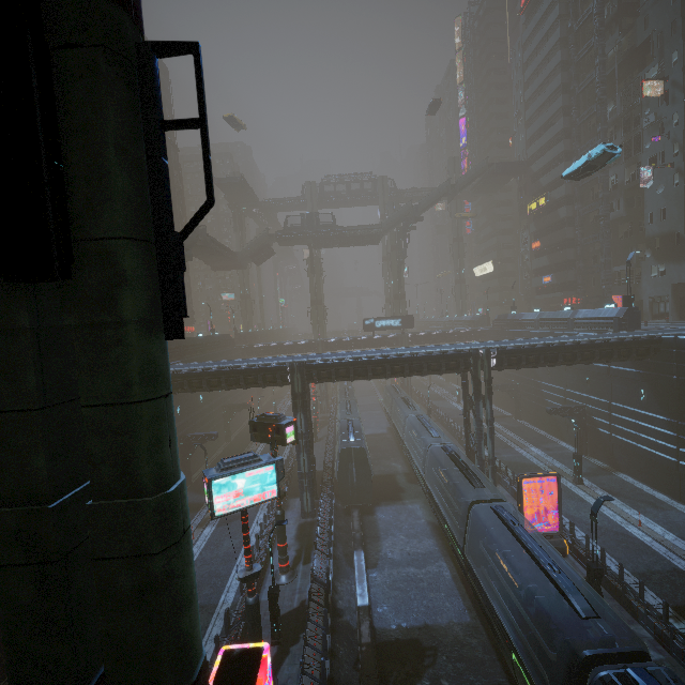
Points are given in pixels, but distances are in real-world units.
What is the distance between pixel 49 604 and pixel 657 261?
52796 mm

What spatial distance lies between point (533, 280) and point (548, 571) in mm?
54432

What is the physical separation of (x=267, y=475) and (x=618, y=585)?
1806cm

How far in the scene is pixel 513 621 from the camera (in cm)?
1326

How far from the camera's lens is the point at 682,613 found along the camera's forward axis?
623 inches

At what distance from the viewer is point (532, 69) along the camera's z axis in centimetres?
5331

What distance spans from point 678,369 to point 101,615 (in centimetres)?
3270

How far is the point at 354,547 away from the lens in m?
22.7

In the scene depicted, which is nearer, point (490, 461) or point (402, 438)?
point (490, 461)

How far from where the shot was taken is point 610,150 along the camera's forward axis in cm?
2466

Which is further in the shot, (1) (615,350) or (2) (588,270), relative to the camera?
(2) (588,270)

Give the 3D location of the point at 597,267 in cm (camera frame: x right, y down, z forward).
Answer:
(3338, -987, 4478)

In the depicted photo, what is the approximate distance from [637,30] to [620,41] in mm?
2574

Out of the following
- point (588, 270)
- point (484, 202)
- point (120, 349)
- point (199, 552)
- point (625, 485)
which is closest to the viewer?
point (120, 349)

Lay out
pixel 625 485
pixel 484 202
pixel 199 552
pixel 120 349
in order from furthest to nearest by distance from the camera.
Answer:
pixel 484 202, pixel 625 485, pixel 199 552, pixel 120 349

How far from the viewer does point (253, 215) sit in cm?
7900

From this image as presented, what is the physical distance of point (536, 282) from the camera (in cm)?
5625

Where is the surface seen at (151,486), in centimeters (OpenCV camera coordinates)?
(-221, 166, 396)

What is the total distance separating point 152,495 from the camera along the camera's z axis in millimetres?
3967

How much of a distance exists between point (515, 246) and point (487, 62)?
38618 mm

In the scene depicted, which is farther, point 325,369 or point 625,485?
point 625,485

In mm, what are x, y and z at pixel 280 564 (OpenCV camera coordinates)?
(-3554, 12827, 19781)

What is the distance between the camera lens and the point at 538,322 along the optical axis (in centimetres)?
4059
